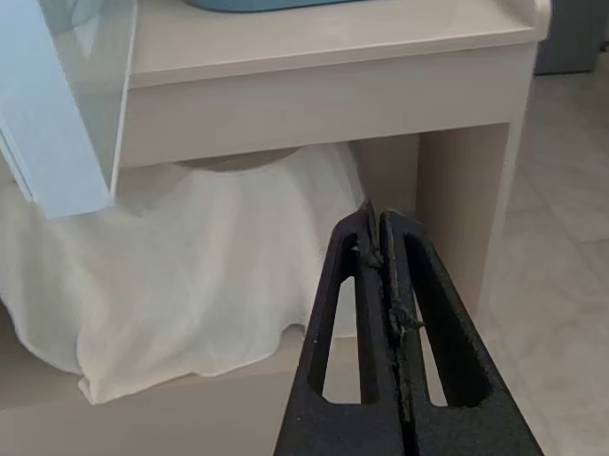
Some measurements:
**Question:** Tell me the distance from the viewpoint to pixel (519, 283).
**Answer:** Estimated at 57.4 in.

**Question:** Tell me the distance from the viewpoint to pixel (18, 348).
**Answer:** Estimated at 36.7 in.

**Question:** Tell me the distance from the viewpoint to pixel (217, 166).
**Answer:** Estimated at 29.0 in.

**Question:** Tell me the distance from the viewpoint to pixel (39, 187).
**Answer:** Estimated at 12.9 in.

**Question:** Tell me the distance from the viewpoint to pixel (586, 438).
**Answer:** Estimated at 44.9 in.

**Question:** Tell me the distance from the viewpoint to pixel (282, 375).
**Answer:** Estimated at 34.0 in.

